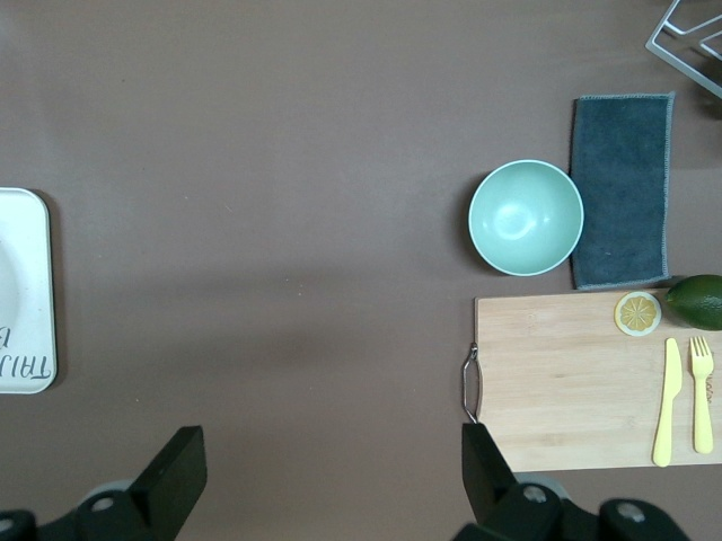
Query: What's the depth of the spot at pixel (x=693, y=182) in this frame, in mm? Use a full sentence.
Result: The depth of the spot at pixel (x=693, y=182) is 548 millimeters.
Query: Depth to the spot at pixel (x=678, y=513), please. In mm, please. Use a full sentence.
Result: From the viewpoint of this photo, the spot at pixel (x=678, y=513) is 585 millimeters away.
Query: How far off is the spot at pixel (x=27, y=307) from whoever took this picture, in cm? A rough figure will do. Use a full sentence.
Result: The spot at pixel (x=27, y=307) has a depth from the camera of 56 centimeters.
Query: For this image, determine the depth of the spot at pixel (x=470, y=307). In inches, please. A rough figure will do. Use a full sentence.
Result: Relative to the camera, the spot at pixel (x=470, y=307) sits at a depth of 22 inches.
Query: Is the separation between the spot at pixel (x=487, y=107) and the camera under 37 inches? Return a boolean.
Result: True
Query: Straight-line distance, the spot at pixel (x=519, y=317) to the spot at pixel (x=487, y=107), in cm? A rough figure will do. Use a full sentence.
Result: The estimated distance from the spot at pixel (x=487, y=107) to the spot at pixel (x=519, y=317) is 27 centimeters.
